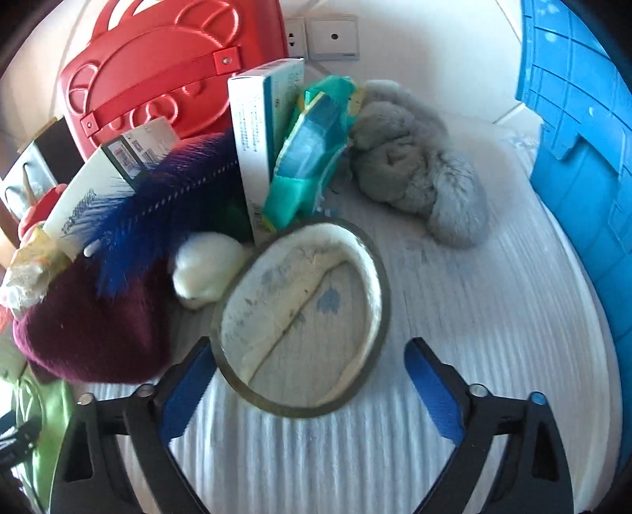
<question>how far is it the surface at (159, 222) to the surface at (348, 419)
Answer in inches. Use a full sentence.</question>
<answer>The distance of the surface at (159, 222) from the surface at (348, 419) is about 5.7 in.</answer>
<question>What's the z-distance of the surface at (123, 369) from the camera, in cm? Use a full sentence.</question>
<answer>Looking through the camera, the surface at (123, 369) is about 9.8 cm away.</answer>
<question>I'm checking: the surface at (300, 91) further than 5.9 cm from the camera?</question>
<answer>yes</answer>
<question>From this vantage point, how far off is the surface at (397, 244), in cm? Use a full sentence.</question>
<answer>In this image, the depth of the surface at (397, 244) is roughly 17.5 cm.</answer>
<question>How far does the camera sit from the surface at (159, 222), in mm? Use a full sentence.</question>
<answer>In this image, the depth of the surface at (159, 222) is roughly 108 mm.</answer>
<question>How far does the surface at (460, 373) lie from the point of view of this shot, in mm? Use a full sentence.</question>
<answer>In camera coordinates, the surface at (460, 373) has a depth of 118 mm.</answer>
